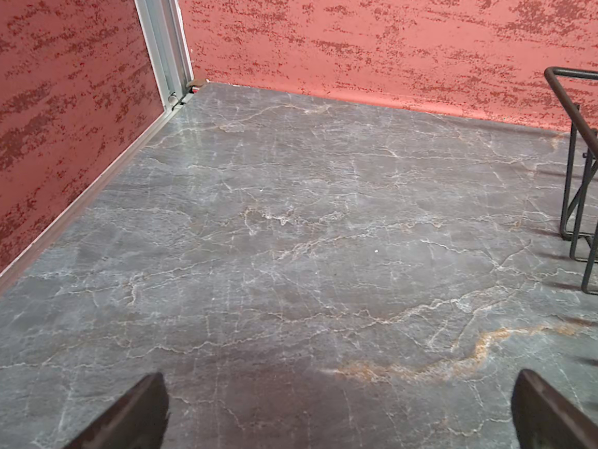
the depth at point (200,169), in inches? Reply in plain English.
Point (200,169) appears at a camera distance of 13.0 inches.
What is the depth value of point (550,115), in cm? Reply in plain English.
Measured from the camera, point (550,115) is 38.9 centimeters away.
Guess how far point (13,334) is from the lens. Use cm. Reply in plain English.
In this image, the depth of point (13,334) is roughly 23.1 centimeters.
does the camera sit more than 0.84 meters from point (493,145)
no
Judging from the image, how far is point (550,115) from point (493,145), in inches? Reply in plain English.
Measured point to point, point (550,115) and point (493,145) are 4.7 inches apart.
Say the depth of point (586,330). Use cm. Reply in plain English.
The distance from the camera to point (586,330) is 21.2 centimeters.
